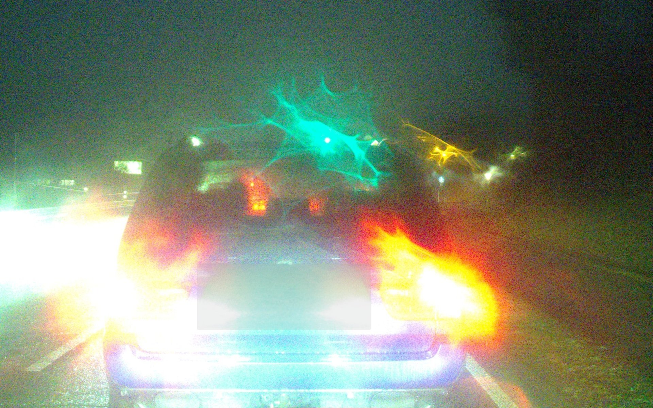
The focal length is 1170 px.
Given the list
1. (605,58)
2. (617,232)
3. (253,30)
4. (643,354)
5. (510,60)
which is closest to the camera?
(253,30)

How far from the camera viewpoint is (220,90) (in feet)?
17.4

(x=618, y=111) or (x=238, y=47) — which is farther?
(x=618, y=111)

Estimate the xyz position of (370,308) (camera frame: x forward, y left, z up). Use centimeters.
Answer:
(528, -21, -49)

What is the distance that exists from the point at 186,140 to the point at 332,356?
3.93 ft

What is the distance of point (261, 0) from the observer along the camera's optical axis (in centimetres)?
534

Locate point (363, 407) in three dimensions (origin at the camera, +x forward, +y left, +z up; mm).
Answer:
(5279, -177, -934)

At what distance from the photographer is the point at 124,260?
5.40 metres

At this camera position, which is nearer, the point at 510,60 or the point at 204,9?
the point at 204,9

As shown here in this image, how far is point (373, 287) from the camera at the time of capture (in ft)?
17.4

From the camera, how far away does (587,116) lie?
120 feet

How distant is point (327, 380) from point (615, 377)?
3.80 metres

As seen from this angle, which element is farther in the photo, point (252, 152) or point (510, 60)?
point (510, 60)

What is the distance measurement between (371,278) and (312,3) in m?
1.27

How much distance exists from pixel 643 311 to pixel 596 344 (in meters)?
3.27

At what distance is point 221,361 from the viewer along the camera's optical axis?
5.23 meters

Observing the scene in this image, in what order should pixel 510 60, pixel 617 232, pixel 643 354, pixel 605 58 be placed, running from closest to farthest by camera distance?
pixel 643 354 → pixel 617 232 → pixel 605 58 → pixel 510 60

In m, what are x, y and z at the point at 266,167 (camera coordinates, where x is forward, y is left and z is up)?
(5.51, 0.27, 0.15)

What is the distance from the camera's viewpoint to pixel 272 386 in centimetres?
521

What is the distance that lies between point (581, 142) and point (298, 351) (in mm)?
33038

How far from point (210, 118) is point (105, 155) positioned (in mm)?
510

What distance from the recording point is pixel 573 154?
1462 inches

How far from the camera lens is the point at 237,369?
5259 millimetres
